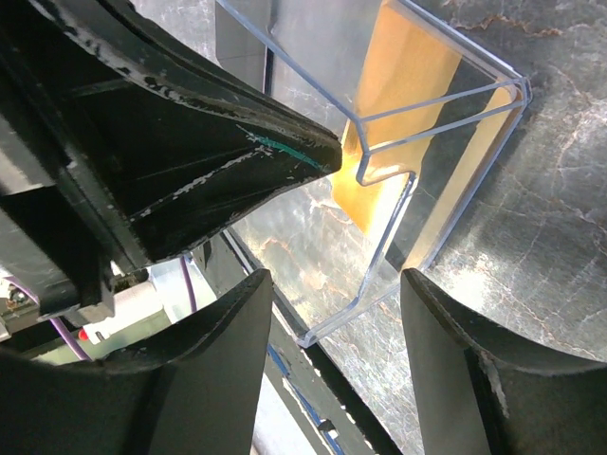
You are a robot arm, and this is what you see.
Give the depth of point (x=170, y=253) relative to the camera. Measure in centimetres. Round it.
14 centimetres
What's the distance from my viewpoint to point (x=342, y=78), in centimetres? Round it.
17 centimetres
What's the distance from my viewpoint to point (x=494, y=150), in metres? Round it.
0.12 metres
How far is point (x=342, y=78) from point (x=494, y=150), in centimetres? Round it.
8 centimetres
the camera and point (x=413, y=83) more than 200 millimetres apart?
no
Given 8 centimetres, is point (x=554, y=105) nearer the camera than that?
no
